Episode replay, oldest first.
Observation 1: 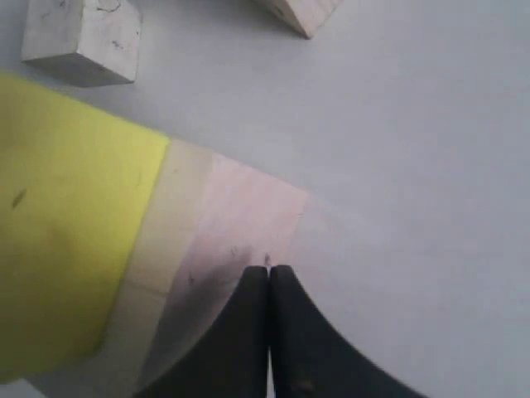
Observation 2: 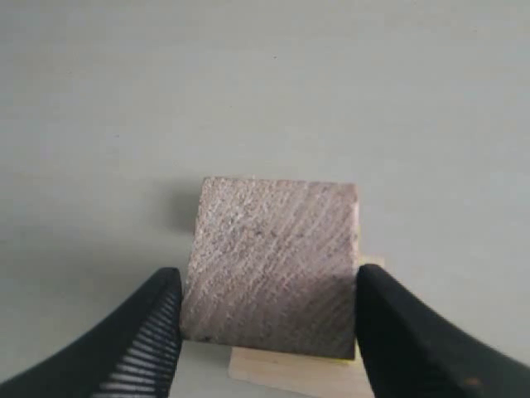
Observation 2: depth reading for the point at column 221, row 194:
120 mm
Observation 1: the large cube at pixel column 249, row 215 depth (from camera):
130 mm
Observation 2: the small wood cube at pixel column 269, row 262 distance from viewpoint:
111 mm
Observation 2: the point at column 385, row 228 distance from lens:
331 mm
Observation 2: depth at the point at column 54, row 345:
353 mm
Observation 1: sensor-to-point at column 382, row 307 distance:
158 mm
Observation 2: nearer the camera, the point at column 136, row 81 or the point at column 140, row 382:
the point at column 140, row 382
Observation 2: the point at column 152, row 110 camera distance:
442 mm
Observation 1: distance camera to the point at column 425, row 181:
159 mm
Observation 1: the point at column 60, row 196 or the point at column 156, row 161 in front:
the point at column 60, row 196
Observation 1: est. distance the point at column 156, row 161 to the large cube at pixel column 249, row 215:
36 mm
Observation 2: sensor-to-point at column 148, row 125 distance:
434 mm
